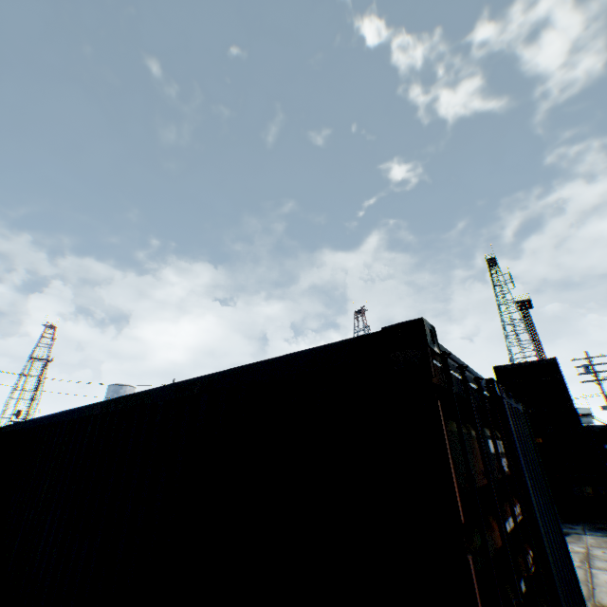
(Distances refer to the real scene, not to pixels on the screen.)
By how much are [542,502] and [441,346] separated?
11.4 feet

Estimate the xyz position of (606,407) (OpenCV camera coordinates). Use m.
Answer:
(38.41, 13.16, 38.47)

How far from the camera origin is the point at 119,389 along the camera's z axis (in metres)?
49.2

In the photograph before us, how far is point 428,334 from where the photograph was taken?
190 centimetres

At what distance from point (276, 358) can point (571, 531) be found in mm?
12249

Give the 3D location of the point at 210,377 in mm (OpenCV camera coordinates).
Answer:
(-980, 771, 3184)

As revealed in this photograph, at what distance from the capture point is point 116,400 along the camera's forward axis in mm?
4434

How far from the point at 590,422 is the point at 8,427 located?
57.3 meters

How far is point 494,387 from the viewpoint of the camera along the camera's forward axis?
3527mm

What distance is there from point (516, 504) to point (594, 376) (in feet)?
107

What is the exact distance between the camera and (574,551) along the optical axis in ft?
24.1

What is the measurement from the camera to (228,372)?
9.91ft

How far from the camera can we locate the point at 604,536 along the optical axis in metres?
8.56

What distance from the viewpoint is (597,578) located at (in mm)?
5840

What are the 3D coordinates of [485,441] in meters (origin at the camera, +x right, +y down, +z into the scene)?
(1.56, 1.19, 2.61)

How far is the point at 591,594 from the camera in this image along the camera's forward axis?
520 centimetres
